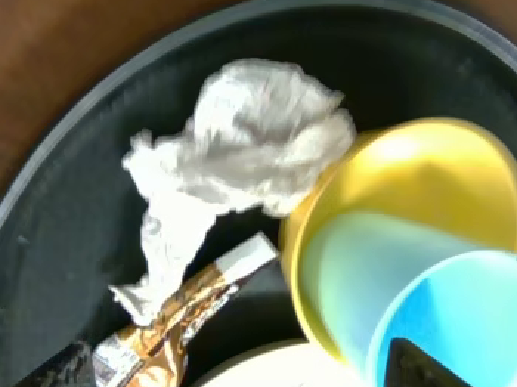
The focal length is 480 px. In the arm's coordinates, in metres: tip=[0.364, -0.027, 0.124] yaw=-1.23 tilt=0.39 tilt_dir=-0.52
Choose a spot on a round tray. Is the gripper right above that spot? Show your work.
Round tray: at (417, 62)
Spot straight below the gripper: (166, 233)
Error right in the picture ≈ 0.134 m
Error up in the picture ≈ 0.071 m
Picture right, in the arm's axes = (cos(yaw), sin(yaw)) = (cos(-1.23), sin(-1.23)) = (0.334, -0.942)
Picture up, in the arm's axes = (-sin(yaw), cos(yaw)) = (0.942, 0.334)
Move = error right × picture right + error up × picture up = 0.134 × (0.334, -0.942) + 0.071 × (0.942, 0.334) = (0.112, -0.103) m
New position = tip + move = (0.364, -0.027) + (0.112, -0.103) = (0.476, -0.130) m
Distance to move = √(0.112² + (-0.103)²) = 0.152 m
Lined up (within 0.02 m)? 0.152 ≥ 0.02, so no
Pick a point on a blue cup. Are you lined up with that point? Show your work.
Blue cup: at (401, 279)
Spot straight below the gripper: (166, 233)
Error right in the picture ≈ 0.075 m
Error up in the picture ≈ -0.009 m
Picture right, in the arm's axes = (cos(yaw), sin(yaw)) = (cos(-1.23), sin(-1.23)) = (0.334, -0.942)
Picture up, in the arm's axes = (-sin(yaw), cos(yaw)) = (0.942, 0.334)
Move = error right × picture right + error up × picture up = 0.075 × (0.334, -0.942) + (-0.009) × (0.942, 0.334) = (0.017, -0.074) m
New position = tip + move = (0.364, -0.027) + (0.017, -0.074) = (0.381, -0.101) m
Distance to move = √(0.017² + (-0.074)²) = 0.076 m
Lined up (within 0.02 m)? 0.076 ≥ 0.02, so no
